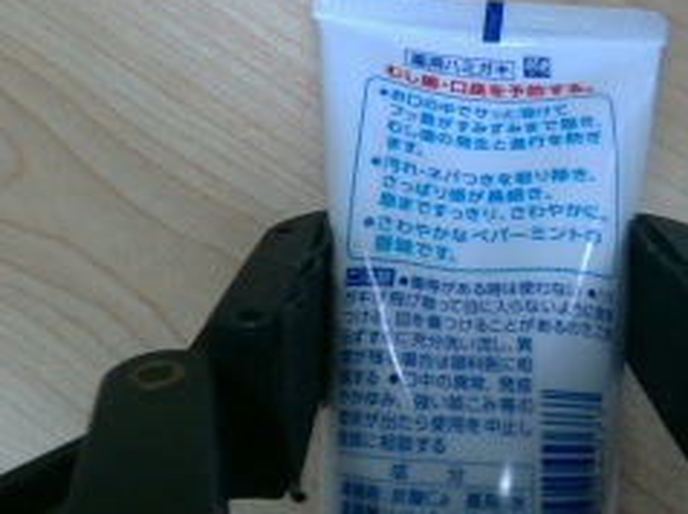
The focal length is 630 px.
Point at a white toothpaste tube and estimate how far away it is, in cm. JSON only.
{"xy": [484, 232], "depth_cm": 8.3}
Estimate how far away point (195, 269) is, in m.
0.11
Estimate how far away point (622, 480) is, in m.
0.11
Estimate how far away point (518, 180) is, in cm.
8.5
